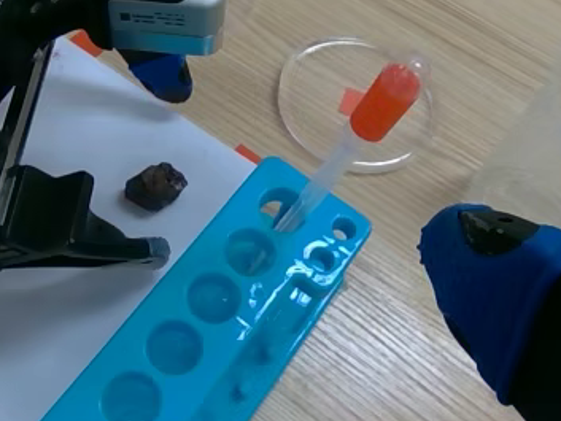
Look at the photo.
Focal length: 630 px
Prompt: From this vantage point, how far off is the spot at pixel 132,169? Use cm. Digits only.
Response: 31.3

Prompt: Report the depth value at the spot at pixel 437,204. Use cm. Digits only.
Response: 33.7

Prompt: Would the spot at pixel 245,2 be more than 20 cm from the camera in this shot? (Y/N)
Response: Y

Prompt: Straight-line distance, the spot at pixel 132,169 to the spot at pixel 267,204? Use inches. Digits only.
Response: 4.0

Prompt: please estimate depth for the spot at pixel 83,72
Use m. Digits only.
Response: 0.334

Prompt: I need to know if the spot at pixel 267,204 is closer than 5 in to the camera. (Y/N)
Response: N

